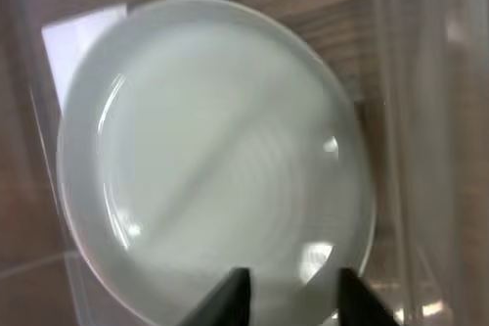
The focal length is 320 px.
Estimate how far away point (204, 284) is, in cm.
20.5
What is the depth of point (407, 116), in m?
0.18
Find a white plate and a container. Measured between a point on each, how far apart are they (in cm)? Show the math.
White plate: pixel (214, 171), depth ≈ 19.5 cm
Container: pixel (403, 44), depth ≈ 17.2 cm
Offset in the image plane ≈ 12.8 cm
Depth offset = 19.5 - 17.2 = 2.3 cm
Distance = sqrt(offset in the image plane^2 + depth offset^2) = sqrt(12.8^2 + 2.3^2) = 13.0 cm
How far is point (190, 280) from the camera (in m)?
0.21
